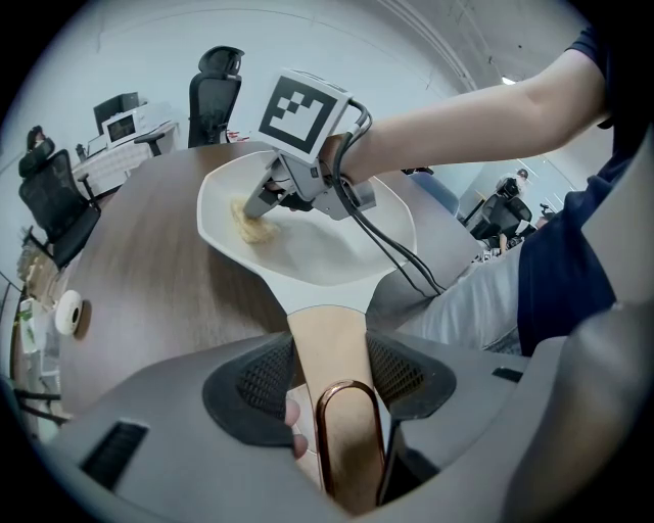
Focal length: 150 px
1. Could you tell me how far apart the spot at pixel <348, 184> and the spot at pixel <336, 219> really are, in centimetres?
It comes to 4.9cm.
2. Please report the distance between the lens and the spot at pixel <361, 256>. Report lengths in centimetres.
Looks like 26.0cm.
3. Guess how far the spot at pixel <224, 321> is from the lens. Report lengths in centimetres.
Close to 15.6cm.
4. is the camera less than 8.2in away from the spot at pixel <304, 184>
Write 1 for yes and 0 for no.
1
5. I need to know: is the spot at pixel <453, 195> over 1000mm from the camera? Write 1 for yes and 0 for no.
0
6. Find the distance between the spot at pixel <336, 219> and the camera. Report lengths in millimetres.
Somewhere near 204mm.
